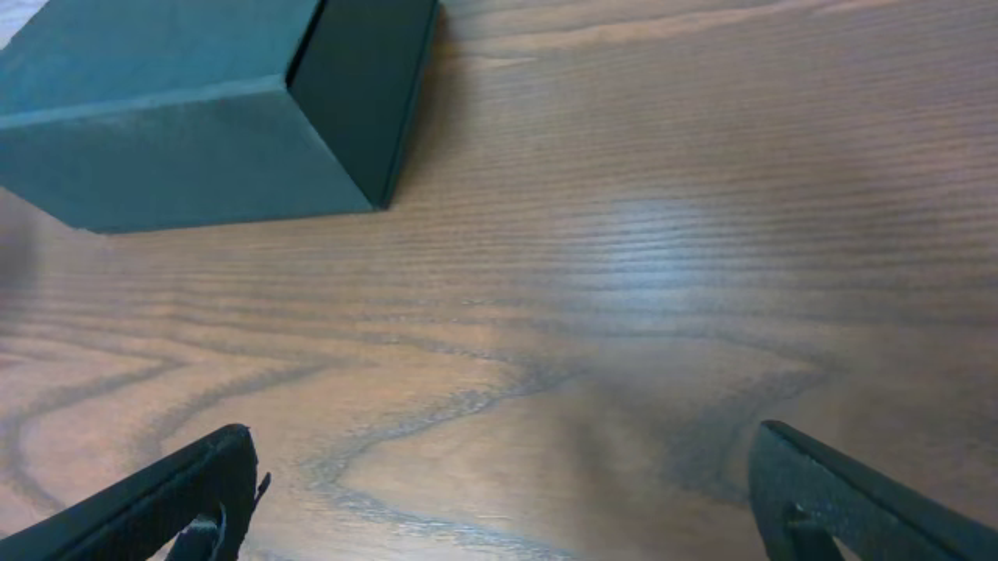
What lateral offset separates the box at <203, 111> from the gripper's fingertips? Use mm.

Left: 120 millimetres

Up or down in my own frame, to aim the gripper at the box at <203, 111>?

Up

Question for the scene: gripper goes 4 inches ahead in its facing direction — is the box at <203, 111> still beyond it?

Yes

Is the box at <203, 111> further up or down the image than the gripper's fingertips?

Up

